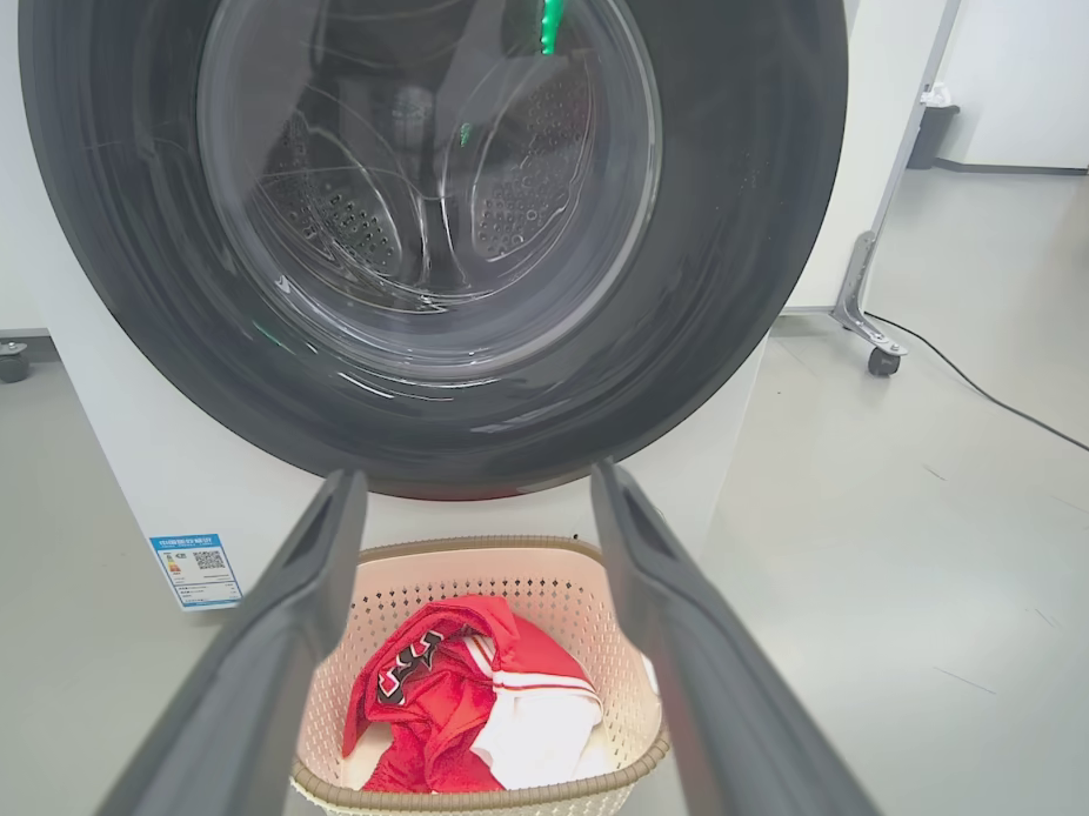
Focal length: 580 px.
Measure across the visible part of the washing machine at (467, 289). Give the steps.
Real span ~ 55.1 cm
Edges: (32, 289), (789, 289)
Span in pixels = 789 - 32 = 757 px
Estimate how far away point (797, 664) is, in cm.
64.6
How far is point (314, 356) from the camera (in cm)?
46.3
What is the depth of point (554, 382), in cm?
45.5
